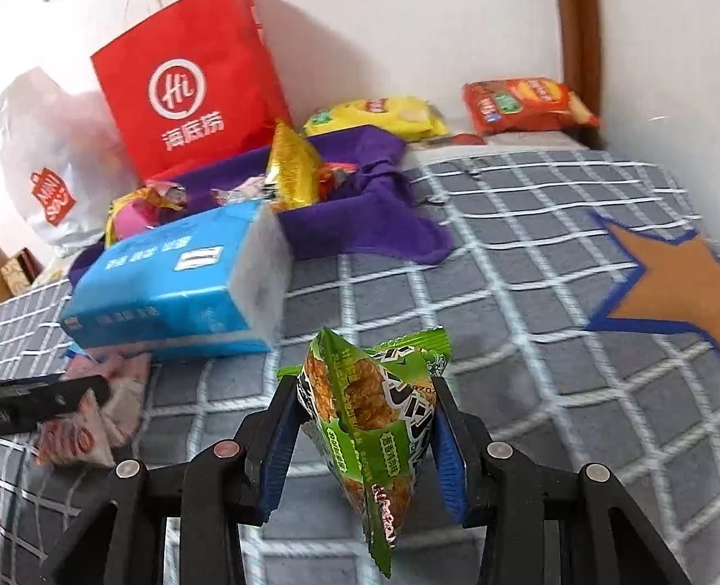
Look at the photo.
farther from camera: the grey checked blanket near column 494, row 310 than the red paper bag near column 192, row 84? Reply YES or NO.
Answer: NO
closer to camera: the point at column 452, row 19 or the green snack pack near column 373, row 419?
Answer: I'd say the green snack pack near column 373, row 419.
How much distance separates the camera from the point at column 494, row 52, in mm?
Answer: Maybe 398 millimetres.
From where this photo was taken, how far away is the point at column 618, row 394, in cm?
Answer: Somewhere near 11.3 centimetres.
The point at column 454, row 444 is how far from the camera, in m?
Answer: 0.079 metres from the camera.
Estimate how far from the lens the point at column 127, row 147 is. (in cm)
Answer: Around 37.3 centimetres.
